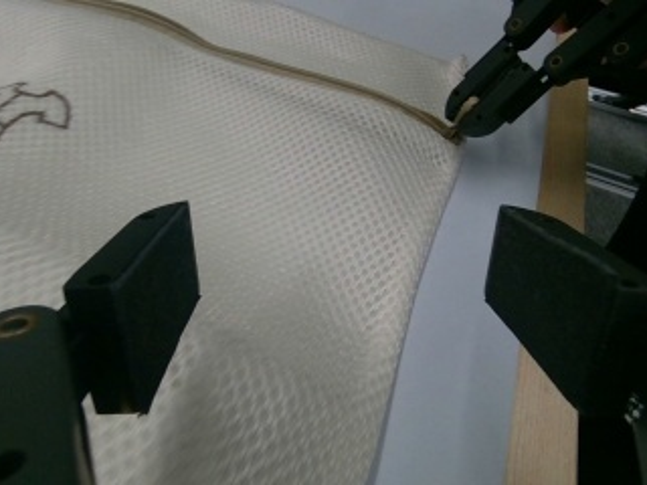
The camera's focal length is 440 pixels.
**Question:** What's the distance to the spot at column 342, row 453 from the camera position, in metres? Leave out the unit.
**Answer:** 0.126

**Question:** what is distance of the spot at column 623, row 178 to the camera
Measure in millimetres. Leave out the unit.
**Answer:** 1139

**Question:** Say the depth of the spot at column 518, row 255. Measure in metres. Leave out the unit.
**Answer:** 0.100

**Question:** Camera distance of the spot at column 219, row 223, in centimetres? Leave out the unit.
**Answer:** 18.0

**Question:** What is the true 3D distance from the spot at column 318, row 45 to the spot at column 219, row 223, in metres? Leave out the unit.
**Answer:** 0.148

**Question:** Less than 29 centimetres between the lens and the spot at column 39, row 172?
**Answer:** Yes.

